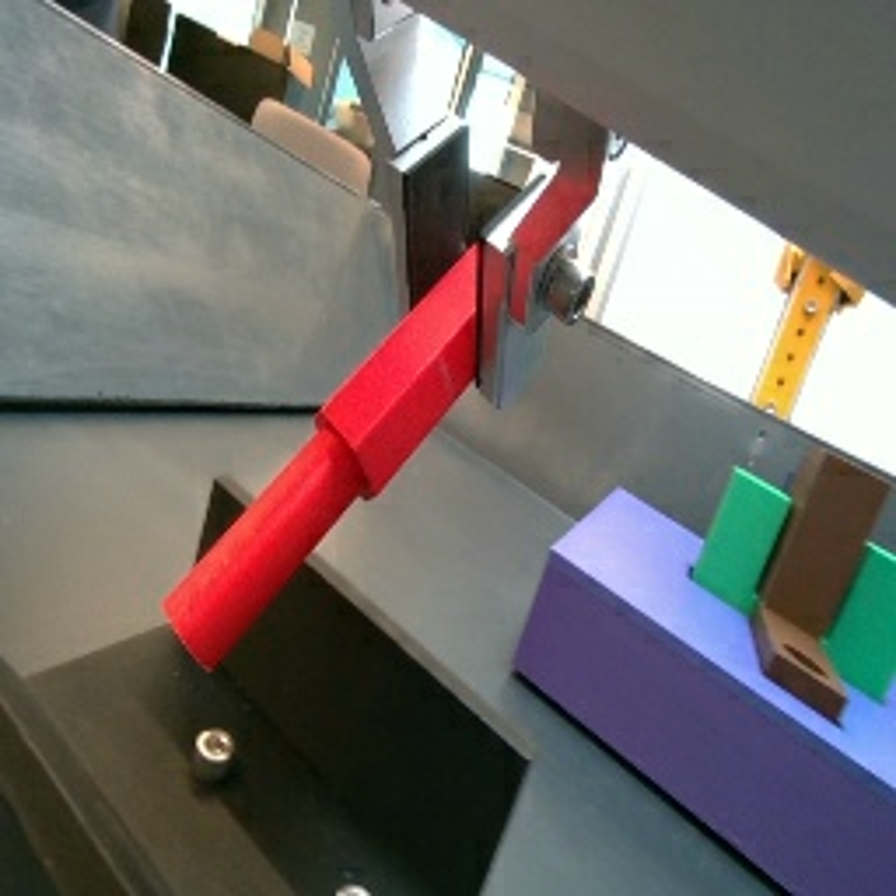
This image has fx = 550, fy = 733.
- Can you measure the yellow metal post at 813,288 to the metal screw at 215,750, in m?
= 0.582
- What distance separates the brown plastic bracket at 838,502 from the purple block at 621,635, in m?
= 0.134
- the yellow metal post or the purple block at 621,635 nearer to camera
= purple block
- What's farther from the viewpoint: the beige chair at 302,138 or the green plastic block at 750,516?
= beige chair
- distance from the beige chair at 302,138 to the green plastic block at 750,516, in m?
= 1.851
